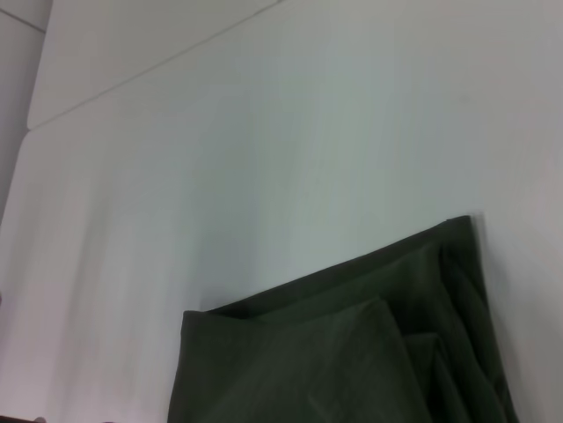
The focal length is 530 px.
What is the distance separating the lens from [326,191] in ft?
1.321

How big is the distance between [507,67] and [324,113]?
0.144 metres

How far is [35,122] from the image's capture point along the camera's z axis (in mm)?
893

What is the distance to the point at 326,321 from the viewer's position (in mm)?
352

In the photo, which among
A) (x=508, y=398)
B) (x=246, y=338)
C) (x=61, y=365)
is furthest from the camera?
(x=61, y=365)

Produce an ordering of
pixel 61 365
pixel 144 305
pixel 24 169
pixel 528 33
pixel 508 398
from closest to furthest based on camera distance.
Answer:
pixel 508 398 → pixel 528 33 → pixel 144 305 → pixel 61 365 → pixel 24 169

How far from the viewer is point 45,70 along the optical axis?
93.2 centimetres

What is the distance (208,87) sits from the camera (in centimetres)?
55.7

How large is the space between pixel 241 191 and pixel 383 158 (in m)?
0.148

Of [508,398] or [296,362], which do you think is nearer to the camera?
[508,398]

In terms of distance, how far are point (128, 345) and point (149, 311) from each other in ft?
0.148

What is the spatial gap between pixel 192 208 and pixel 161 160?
9.4 centimetres

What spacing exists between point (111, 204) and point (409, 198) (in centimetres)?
40.4

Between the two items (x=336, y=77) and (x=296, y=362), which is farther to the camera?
(x=336, y=77)

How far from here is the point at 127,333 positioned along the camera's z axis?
0.538m

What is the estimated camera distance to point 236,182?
48.2 centimetres

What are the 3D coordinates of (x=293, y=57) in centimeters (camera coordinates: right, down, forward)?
(0.6, -13.8, 47.4)

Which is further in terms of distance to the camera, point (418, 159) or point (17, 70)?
point (17, 70)

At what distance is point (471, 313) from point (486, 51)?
6.54 inches

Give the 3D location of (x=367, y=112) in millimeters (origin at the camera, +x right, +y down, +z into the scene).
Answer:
(60, -75, 397)

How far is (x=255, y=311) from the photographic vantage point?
1.343 feet

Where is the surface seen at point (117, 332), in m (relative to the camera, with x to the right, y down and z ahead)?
(-0.174, 0.122, 0.551)

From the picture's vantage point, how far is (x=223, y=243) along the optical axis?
47.0 centimetres
